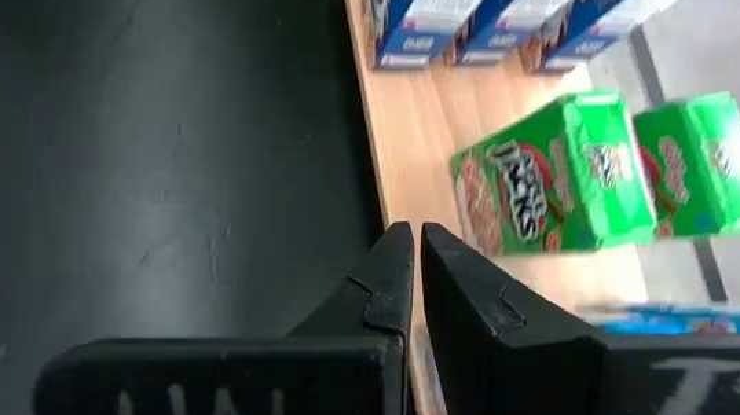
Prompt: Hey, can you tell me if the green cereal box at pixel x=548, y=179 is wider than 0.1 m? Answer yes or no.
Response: no

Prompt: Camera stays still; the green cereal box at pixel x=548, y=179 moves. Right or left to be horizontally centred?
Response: left

